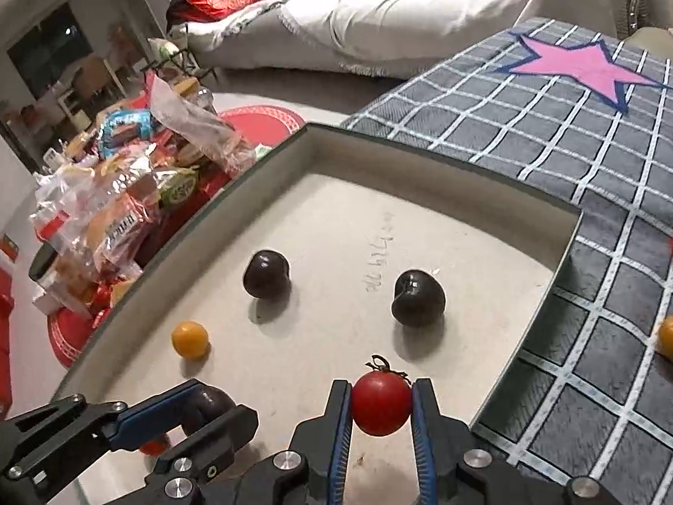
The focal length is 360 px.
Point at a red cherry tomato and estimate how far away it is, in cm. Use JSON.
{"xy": [380, 402], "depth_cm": 10.7}
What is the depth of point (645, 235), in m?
0.180
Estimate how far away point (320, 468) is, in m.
0.074
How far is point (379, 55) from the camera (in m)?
1.057
